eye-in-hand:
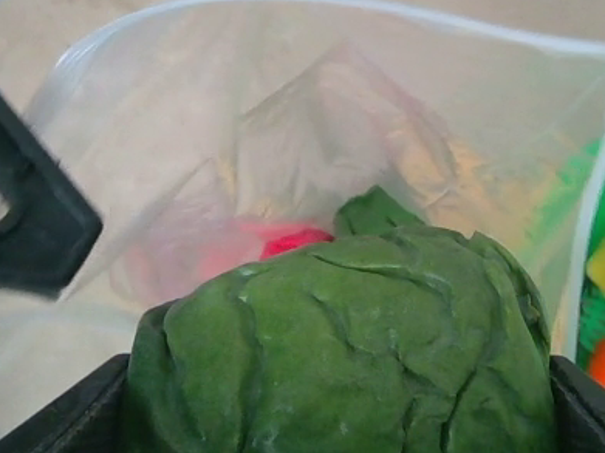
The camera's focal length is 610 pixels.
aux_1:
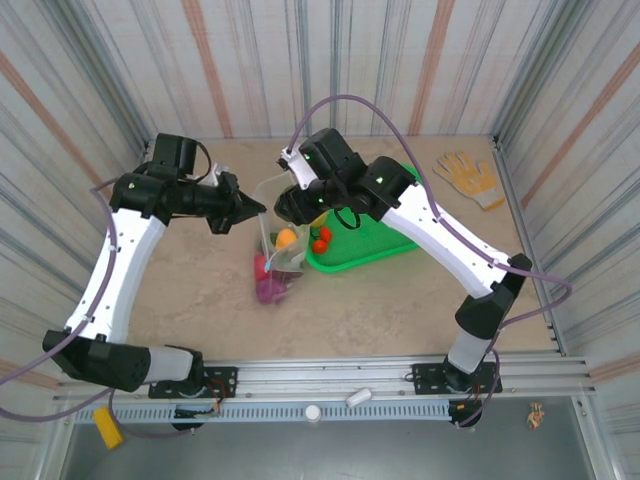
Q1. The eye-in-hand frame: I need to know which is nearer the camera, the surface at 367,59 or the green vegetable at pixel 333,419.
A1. the green vegetable at pixel 333,419

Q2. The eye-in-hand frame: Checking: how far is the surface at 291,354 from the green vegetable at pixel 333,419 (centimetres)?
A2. approx. 1.0 cm

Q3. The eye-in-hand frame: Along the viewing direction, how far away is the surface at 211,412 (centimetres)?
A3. approx. 8.4 cm

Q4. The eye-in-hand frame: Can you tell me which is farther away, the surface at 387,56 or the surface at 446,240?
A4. the surface at 387,56

